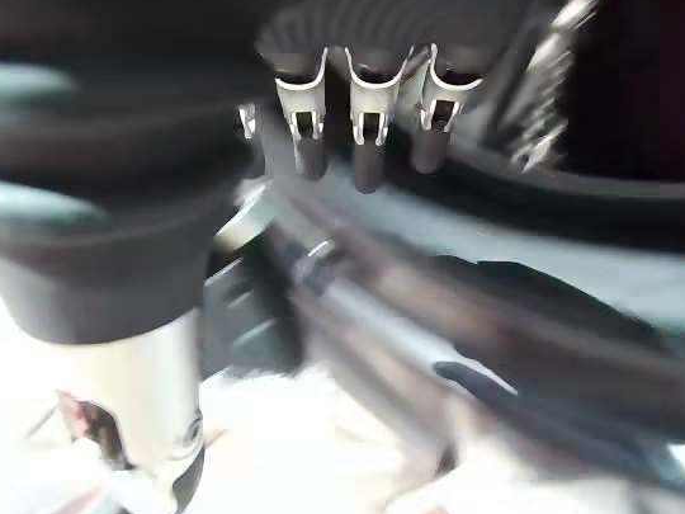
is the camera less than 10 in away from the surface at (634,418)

yep

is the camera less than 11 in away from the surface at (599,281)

yep

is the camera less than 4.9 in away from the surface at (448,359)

nope

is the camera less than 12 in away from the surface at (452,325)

yep

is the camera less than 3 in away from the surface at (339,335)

nope

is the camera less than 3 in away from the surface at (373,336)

nope

